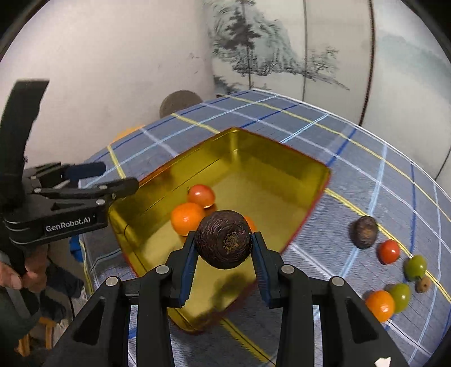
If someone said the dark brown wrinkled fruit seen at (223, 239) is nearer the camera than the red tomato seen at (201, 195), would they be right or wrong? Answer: right
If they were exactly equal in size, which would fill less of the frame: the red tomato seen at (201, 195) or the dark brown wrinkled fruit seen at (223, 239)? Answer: the red tomato
